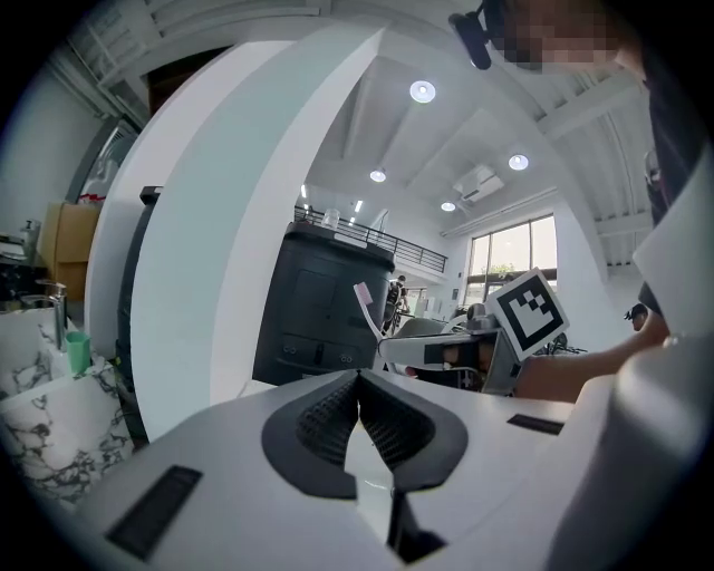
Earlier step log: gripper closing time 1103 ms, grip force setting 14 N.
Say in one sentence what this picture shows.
A wide-angle gripper view shows a person using a second marked gripper with a toothbrush in a large white room, with a marbled sink area off to the left.
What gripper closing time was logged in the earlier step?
The logged gripper closing time was 1103 ms.
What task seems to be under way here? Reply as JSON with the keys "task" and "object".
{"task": "handling a toothbrush with hand-held grippers near a sink", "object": "toothbrush"}
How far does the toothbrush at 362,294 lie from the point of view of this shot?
23 centimeters
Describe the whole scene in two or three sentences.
A fisheye view looks past a gripper with dark, ridged fingers towards a second gripper device that carries a black and white square marker and appears to hold a toothbrush. A person with a blurred face leans in from the right, and a marbled sink area with a tap and a green cup is on the left. Behind them are a large black case, a bright window, a railed upper level and a white ceiling with round lights.
